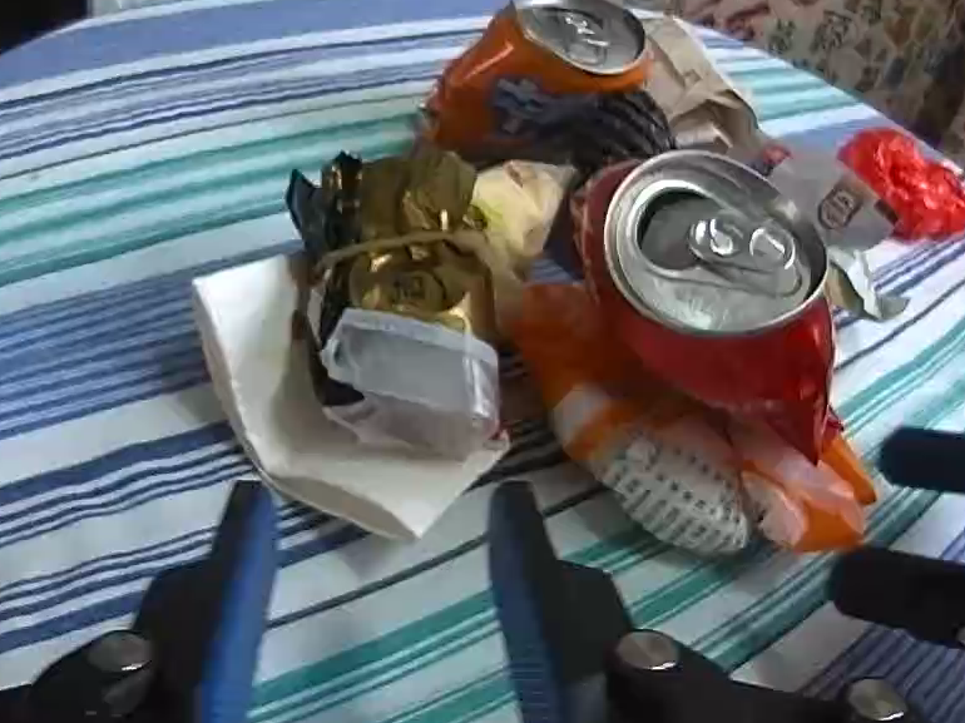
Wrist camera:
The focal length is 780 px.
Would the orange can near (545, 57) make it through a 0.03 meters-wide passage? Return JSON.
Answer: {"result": false}
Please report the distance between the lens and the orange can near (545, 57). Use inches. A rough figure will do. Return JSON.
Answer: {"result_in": 10}
